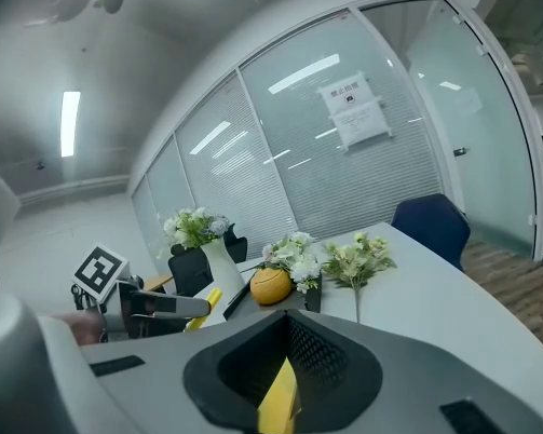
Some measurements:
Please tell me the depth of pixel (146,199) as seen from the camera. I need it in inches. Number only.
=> 100.2
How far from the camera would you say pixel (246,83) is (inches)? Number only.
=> 48.6
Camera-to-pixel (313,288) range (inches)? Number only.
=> 13.1
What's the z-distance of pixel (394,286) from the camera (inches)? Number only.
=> 11.4
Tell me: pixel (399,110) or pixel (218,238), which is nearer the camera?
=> pixel (218,238)
